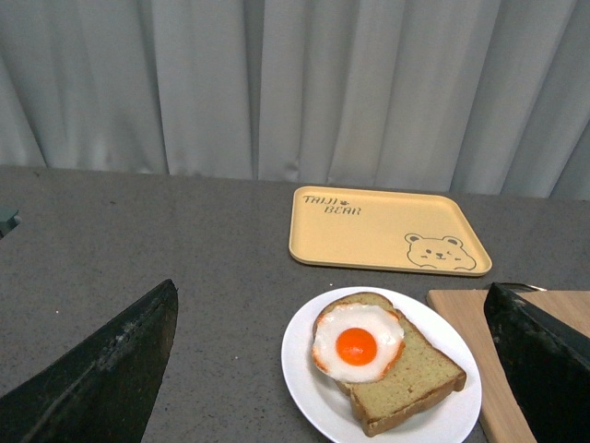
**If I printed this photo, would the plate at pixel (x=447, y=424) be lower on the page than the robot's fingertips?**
Yes.

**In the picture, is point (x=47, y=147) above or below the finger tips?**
In the picture, point (x=47, y=147) is above the finger tips.

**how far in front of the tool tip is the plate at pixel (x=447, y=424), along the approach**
Around 119 mm to go.

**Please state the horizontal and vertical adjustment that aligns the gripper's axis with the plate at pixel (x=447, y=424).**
Shift 129 mm to the right and 255 mm down.

